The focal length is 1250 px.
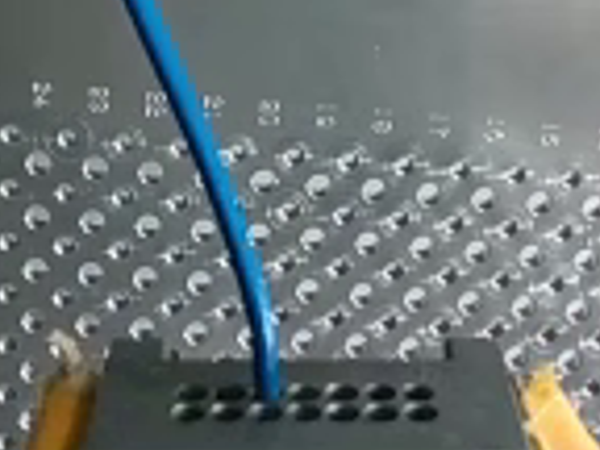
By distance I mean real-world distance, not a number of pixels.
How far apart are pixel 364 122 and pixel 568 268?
3.67 inches

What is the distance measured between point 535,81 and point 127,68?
0.142 meters

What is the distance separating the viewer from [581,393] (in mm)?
475

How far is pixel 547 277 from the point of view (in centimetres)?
46.0

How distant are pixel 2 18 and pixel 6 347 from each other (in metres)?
0.122

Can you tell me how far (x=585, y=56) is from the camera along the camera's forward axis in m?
0.436

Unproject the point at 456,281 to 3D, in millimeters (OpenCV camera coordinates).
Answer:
(57, 21, 459)

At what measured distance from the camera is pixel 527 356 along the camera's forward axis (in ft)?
1.543

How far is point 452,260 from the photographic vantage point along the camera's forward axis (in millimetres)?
457

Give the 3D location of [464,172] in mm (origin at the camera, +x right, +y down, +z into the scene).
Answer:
(59, -19, 450)

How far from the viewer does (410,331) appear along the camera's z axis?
46.5 cm

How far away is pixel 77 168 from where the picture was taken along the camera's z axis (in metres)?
0.444

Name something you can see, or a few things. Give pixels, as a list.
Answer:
- cable [164,60]
- grey connector [306,418]

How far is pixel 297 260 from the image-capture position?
45.6 cm

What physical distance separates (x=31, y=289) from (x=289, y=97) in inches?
4.64
